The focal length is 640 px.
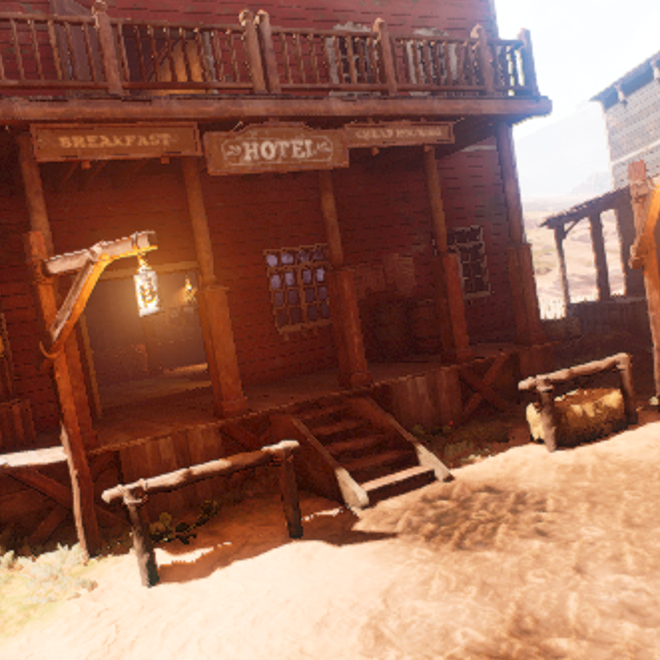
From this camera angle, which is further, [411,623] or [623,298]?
[623,298]

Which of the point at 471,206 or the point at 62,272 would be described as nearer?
the point at 62,272

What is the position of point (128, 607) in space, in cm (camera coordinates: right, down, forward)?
(-168, 230, 497)

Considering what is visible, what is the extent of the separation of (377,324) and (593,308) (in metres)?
10.5

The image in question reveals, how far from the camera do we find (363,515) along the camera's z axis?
21.7ft

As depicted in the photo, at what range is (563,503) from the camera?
6.31 meters

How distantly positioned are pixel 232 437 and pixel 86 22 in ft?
16.8

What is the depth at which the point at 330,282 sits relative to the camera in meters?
9.24

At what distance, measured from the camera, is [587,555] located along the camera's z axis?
16.8ft

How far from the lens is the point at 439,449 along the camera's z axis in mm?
8927

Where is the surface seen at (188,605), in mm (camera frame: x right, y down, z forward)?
(-1158, 2227, 4918)

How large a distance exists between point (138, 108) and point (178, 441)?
3.89 metres

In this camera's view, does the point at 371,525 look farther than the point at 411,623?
Yes

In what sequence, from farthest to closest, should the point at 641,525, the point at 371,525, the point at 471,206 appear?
the point at 471,206, the point at 371,525, the point at 641,525

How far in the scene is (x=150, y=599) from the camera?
201 inches

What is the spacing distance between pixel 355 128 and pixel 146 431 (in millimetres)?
4885

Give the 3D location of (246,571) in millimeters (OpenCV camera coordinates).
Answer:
(-762, 2137, 5466)

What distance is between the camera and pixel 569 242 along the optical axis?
48710 millimetres

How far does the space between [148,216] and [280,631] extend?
7.79 m

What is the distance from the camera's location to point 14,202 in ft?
30.4

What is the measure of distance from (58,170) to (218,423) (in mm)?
4648

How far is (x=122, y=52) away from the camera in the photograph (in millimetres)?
7219

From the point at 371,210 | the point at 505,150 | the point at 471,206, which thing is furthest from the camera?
the point at 471,206
